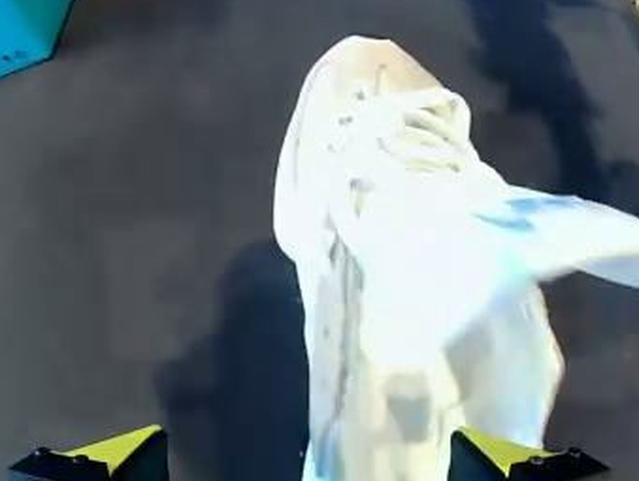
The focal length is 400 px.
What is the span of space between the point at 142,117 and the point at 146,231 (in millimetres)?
78

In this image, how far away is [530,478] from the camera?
6.2 cm

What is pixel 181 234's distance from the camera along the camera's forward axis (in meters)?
0.21

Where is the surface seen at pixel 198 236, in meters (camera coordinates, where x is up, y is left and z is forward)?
(0.003, 0.067, 0.215)

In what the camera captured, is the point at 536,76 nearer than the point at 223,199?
No

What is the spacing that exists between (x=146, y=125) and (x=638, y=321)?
0.38 m

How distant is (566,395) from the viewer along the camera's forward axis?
20.9 cm

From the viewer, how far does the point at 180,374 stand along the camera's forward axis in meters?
0.20

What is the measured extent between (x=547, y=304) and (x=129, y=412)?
260 mm

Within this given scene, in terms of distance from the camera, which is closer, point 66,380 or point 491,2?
point 66,380

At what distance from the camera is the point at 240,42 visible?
252mm

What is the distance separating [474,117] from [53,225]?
0.28 m

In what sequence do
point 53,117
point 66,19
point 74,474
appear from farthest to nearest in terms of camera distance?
point 66,19 → point 53,117 → point 74,474

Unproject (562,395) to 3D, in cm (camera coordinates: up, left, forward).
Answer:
(-9.5, -15.9, 20.9)

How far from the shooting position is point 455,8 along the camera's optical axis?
0.28m

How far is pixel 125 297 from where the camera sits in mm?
203

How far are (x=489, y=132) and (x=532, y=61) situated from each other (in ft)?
0.33

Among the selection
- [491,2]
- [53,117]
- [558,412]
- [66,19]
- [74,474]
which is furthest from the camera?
[491,2]

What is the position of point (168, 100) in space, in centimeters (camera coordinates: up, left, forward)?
(9.3, 9.7, 23.6)

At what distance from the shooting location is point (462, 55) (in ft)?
0.87

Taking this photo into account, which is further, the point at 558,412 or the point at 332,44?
the point at 332,44

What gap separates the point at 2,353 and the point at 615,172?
0.47 meters

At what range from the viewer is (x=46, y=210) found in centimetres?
21.2
